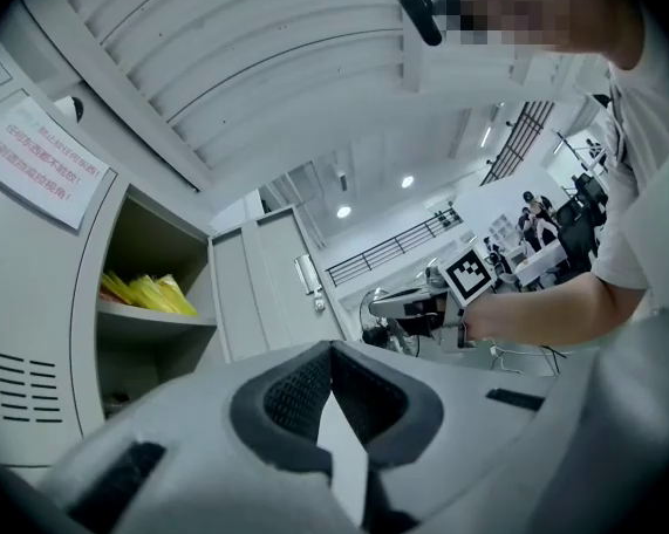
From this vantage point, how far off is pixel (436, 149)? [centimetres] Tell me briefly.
Relative to the camera, pixel (436, 149) sits at a depth of 484.4 centimetres.
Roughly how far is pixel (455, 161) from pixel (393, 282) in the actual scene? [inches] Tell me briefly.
distance from pixel (455, 161) to pixel (393, 282) is roughly 216.4 inches
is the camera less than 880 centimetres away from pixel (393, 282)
Yes.
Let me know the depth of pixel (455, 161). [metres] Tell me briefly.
From the lens, pixel (455, 161) is about 5.508 metres away.
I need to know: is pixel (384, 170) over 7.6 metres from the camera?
No.
